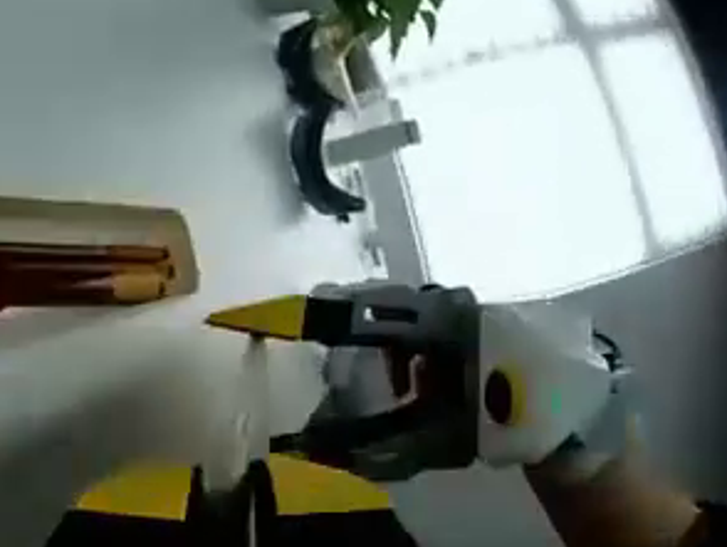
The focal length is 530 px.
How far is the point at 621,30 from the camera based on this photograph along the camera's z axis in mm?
2316

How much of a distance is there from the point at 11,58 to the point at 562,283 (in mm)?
2475

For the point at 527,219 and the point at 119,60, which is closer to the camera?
the point at 119,60

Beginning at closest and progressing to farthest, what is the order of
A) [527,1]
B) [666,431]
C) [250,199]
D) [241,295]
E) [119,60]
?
[119,60] → [241,295] → [250,199] → [666,431] → [527,1]

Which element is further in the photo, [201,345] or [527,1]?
[527,1]

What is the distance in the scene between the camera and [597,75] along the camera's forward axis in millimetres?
2345

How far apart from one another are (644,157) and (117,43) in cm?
260.4

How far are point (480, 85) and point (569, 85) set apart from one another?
1.545ft

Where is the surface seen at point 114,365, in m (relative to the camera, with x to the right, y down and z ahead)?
(-0.116, 0.046, 0.226)

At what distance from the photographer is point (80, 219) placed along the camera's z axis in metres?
0.204

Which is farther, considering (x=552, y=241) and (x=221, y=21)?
(x=552, y=241)

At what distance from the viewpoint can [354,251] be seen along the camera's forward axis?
1.072 meters

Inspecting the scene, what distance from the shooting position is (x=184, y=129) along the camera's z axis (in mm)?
367

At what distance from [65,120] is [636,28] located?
9.546 ft

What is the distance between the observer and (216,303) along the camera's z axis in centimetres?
35.7

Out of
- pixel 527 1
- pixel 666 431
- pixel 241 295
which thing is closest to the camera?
pixel 241 295

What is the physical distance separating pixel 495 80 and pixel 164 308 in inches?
98.20

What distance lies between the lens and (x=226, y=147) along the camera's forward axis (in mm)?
453

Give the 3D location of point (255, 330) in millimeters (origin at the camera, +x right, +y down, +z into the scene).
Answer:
(-50, 27, 239)

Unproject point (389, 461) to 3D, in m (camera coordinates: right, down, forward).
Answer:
(0.016, 0.094, 0.250)

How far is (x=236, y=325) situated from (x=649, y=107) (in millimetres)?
2713

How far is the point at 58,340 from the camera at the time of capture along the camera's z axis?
0.189 metres

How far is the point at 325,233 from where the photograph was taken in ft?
2.647
